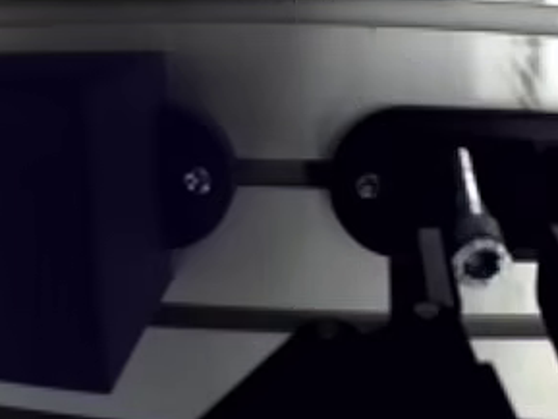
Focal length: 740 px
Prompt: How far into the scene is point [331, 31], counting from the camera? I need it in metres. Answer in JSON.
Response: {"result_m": 0.212}

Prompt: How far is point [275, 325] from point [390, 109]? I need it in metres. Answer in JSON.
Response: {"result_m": 0.083}

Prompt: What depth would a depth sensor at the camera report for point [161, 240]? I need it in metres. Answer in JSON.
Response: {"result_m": 0.221}

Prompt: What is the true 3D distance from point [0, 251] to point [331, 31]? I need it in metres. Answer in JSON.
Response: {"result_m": 0.111}

